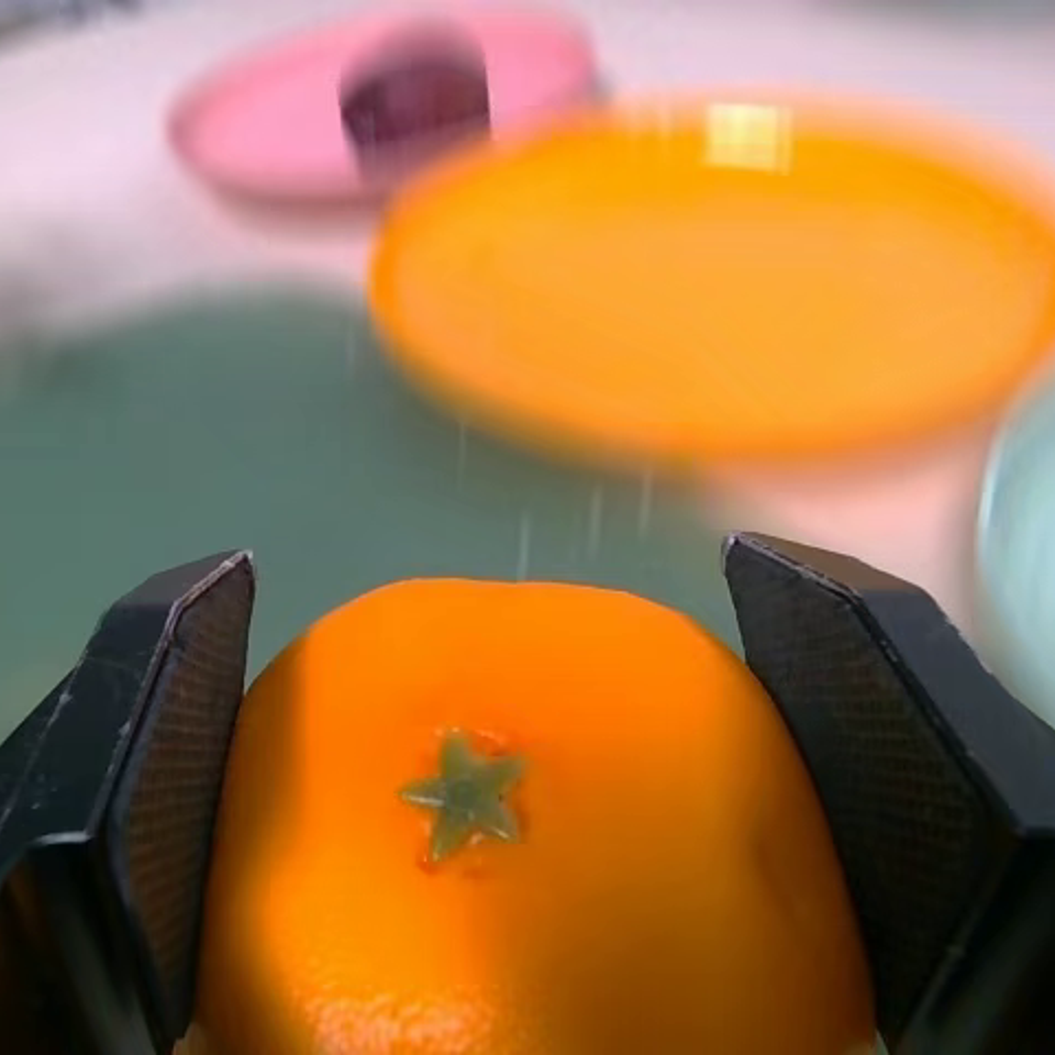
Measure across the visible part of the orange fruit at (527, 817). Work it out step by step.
True size ≈ 5.3 cm
Edges: (218, 817), (823, 817)
Apparent size = 823 - 218 = 605 px
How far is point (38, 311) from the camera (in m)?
0.332
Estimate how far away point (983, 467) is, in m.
0.197
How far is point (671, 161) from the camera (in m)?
0.324
